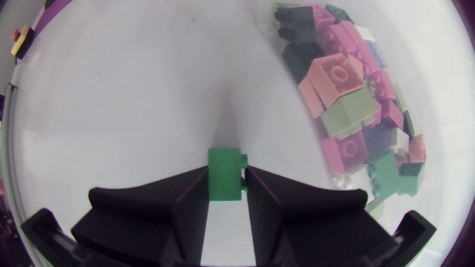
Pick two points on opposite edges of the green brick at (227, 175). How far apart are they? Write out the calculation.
Actual size ~ 3.2 cm
Endpoints: (227, 147), (227, 200)
Size in pixels = 200 - 147 = 53 px
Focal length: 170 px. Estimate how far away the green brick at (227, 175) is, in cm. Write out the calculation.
Distance = focal length * actual size / size in pixels = 170 * 3.2 / 53 = 10.3 cm
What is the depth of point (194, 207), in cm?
6.5
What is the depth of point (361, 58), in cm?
12.1
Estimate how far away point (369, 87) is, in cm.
11.5
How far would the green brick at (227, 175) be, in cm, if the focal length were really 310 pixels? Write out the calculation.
Distance = focal length * actual size / size in pixels = 310 * 3.2 / 53 = 18.7 cm
